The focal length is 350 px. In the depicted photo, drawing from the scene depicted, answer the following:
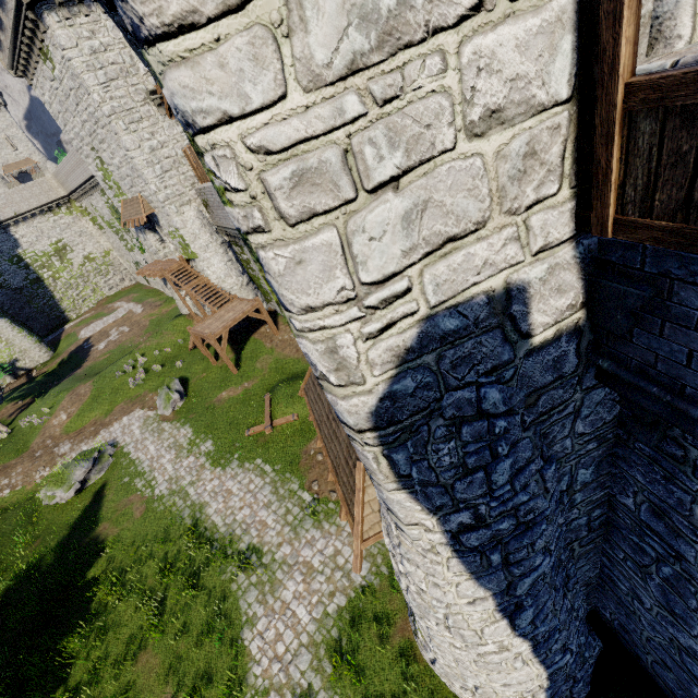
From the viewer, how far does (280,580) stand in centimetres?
1163

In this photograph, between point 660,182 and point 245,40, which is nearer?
point 245,40

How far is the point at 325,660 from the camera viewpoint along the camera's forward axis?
953cm

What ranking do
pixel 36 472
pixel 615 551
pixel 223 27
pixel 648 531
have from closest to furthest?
pixel 223 27 < pixel 648 531 < pixel 615 551 < pixel 36 472

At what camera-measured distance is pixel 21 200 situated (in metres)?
42.2

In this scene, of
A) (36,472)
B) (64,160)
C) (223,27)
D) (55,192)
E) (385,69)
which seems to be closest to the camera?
(223,27)

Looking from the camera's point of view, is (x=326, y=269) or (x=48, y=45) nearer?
(x=326, y=269)

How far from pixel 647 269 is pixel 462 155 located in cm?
183

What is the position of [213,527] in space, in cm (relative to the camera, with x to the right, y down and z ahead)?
(-555, 729, 1427)

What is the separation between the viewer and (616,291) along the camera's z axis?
3076mm

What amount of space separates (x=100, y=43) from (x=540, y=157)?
27135 millimetres

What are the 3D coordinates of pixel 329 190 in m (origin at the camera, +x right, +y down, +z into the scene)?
(-0.12, -1.01, 2.22)

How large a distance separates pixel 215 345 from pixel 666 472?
2095cm

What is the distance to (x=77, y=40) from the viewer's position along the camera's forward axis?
18.5 meters

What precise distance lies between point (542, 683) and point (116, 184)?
1332 inches

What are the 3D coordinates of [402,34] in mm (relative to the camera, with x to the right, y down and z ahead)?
(304, -1770, 1963)

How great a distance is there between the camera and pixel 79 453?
20688 mm

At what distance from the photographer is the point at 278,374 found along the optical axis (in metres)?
21.5

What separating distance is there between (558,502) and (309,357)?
4547 millimetres

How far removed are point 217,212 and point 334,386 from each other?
73.9ft

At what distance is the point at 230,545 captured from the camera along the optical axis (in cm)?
1332

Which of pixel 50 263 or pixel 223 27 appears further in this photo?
pixel 50 263

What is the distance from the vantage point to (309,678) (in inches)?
368
